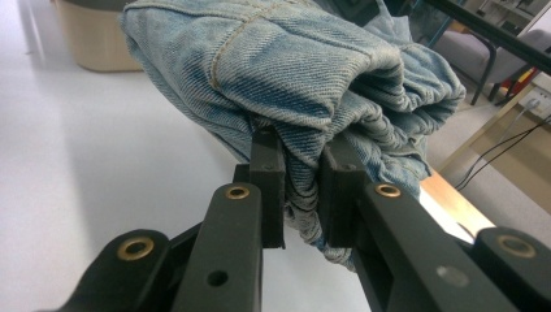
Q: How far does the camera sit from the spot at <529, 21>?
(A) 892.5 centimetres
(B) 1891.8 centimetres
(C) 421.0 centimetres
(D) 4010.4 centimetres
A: (C)
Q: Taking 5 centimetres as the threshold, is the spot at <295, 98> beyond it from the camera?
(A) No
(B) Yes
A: (B)
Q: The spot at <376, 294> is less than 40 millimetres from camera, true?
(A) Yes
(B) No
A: (B)
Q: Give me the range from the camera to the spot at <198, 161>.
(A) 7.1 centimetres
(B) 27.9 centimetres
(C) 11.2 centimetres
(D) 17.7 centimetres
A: (B)
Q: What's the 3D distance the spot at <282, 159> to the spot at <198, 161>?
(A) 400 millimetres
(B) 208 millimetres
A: (B)
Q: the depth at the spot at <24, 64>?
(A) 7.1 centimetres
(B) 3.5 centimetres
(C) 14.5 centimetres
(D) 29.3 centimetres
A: (D)
